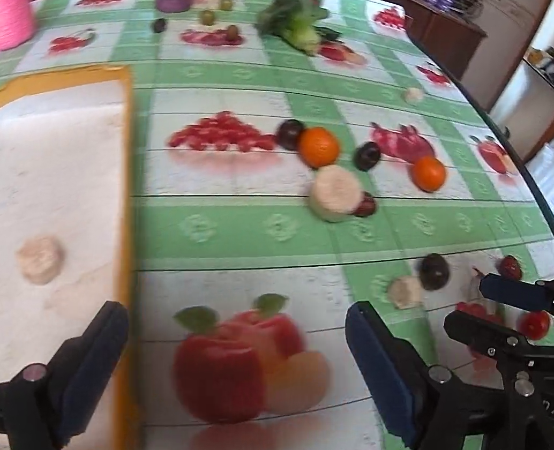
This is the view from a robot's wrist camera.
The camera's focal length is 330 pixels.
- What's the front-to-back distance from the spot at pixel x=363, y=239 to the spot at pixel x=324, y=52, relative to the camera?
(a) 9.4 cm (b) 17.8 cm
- (b)
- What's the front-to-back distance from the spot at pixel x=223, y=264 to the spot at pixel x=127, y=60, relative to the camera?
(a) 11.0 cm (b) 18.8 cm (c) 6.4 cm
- (a)
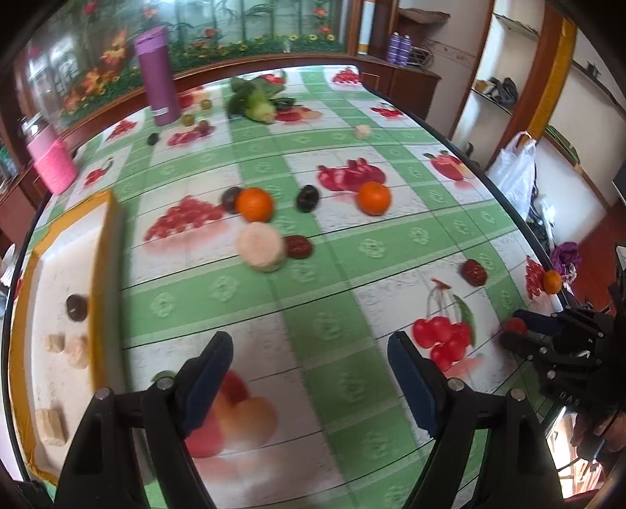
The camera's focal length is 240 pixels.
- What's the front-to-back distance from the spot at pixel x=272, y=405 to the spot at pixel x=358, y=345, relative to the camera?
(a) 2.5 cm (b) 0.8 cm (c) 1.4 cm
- (a)
